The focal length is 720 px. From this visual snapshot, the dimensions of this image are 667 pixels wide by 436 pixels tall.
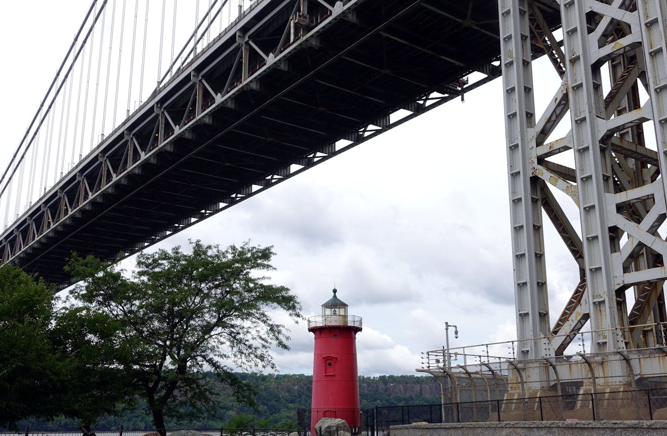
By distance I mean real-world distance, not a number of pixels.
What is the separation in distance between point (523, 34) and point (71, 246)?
50327 mm

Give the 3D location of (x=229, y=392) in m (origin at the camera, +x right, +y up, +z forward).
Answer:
(-5.37, -9.04, 37.37)

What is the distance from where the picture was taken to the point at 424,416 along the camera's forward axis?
24.0m

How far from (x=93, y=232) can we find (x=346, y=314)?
25935 mm

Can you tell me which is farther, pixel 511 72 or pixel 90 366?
pixel 90 366

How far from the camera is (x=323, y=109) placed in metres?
35.3

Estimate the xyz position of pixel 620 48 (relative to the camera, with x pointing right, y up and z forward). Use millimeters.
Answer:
(6755, 3997, 17069)

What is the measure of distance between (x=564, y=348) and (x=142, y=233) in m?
46.2

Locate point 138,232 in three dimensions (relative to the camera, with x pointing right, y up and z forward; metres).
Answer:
(-15.84, -1.19, 58.58)

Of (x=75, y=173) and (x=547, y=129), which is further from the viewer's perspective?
(x=75, y=173)

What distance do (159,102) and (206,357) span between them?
14.8 meters

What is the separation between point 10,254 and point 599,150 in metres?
62.6

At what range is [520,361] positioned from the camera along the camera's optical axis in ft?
53.7

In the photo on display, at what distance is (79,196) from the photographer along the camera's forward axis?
52931mm

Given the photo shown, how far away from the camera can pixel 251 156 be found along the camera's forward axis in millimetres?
43026

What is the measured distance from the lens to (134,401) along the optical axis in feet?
107

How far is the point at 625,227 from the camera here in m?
16.4

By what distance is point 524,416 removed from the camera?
15.3m

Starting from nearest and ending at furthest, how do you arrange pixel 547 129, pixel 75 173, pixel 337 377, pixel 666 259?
pixel 666 259, pixel 547 129, pixel 337 377, pixel 75 173

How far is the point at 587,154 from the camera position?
1717cm

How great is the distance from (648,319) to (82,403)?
847 inches

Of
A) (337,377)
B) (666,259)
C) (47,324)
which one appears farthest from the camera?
(337,377)
